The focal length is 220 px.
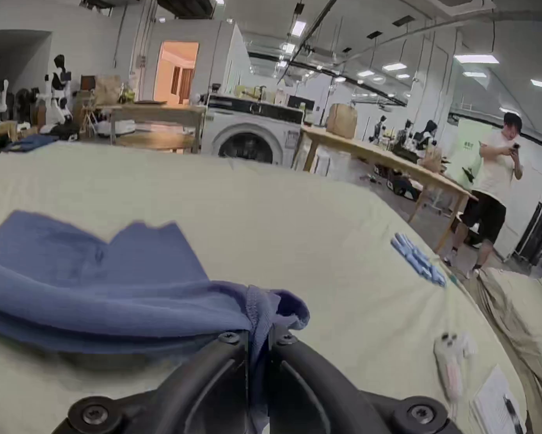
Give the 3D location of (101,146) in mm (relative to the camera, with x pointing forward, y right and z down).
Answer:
(813, -793, -348)

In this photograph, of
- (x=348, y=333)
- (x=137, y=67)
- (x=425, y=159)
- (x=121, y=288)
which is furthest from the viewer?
(x=137, y=67)

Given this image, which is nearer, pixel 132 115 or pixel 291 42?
pixel 132 115

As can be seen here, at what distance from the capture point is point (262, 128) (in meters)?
1.265

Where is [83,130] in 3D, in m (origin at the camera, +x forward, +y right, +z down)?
(3.080, -3.596, -1.765)

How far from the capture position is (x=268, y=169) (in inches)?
35.44

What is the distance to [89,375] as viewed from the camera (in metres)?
0.133

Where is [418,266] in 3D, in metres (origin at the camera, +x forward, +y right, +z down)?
(0.488, 0.387, 0.123)

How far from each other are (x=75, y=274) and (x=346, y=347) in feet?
1.211

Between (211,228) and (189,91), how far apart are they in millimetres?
6424

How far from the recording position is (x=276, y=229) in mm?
486

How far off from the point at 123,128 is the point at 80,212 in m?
3.709

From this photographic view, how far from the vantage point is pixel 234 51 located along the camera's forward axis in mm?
5173

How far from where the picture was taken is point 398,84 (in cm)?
644.0

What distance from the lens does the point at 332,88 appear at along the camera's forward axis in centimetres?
662.1

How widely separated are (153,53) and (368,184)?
20.607 feet

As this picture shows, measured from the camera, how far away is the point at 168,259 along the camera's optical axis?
0.989 feet

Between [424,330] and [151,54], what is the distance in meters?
7.129

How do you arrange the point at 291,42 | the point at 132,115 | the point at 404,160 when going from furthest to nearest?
the point at 291,42, the point at 404,160, the point at 132,115

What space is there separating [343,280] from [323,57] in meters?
8.686

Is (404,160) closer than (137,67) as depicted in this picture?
Yes

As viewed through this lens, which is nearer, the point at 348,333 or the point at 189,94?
the point at 348,333

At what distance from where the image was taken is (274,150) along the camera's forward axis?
1.346m
